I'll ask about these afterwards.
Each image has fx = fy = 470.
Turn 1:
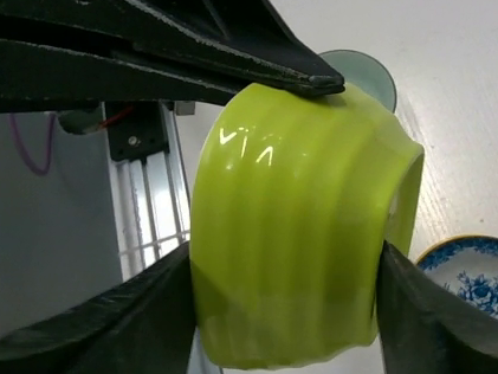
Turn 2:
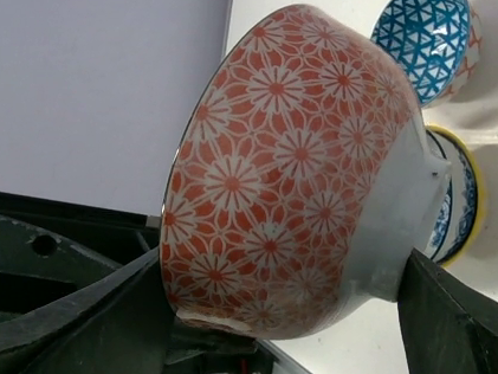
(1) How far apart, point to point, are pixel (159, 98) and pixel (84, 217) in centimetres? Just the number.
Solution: 75.2
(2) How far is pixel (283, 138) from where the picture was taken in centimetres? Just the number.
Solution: 11.1
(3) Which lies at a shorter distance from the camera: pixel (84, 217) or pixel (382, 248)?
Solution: pixel (382, 248)
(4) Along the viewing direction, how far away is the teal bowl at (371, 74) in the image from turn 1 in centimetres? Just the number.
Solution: 44.6
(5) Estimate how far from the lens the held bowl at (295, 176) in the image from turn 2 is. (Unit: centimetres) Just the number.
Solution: 11.1
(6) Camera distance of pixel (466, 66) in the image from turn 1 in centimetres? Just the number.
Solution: 46.7
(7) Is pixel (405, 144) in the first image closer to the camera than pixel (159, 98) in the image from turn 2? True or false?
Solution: True
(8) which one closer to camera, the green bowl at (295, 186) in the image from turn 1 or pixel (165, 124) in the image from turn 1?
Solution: green bowl at (295, 186) in the image from turn 1
